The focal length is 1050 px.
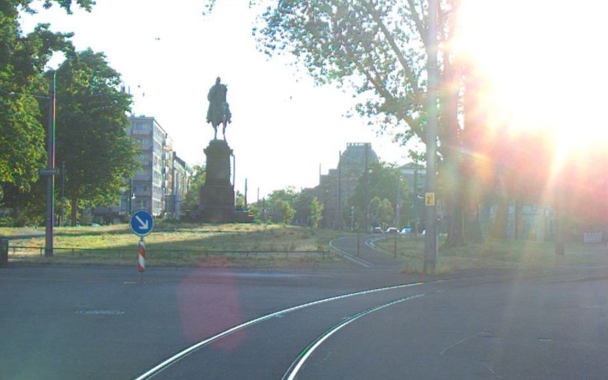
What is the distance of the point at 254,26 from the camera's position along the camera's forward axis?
42.7 m

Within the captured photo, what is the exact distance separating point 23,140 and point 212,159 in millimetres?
18023

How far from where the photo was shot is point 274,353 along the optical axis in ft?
41.7

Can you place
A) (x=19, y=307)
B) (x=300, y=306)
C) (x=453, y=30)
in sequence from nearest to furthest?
(x=19, y=307) < (x=300, y=306) < (x=453, y=30)

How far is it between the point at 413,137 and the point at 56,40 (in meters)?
19.6

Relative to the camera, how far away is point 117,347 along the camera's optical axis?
509 inches

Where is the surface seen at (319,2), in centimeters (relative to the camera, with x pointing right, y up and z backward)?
(60, 691, -4092)

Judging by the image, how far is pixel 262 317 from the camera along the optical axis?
1769 centimetres

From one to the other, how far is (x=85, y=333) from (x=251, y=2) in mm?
30198

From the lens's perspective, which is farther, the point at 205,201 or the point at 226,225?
the point at 205,201

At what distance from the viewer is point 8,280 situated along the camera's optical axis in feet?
88.0

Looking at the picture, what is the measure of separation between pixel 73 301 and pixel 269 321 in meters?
4.60

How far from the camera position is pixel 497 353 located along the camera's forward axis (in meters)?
13.1

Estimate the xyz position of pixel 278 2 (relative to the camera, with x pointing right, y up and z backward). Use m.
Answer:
(-1.01, 7.14, -42.35)

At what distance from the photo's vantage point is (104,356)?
39.7 ft

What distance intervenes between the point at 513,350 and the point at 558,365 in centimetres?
121

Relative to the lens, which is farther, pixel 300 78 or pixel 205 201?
pixel 205 201

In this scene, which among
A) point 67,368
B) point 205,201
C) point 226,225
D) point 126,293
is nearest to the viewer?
point 67,368

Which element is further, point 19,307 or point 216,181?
point 216,181

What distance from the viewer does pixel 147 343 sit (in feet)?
44.2

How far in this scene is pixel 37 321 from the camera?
1594cm

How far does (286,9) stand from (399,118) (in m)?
8.70

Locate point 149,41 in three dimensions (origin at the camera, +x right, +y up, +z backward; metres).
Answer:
(-3.81, 3.48, -26.06)
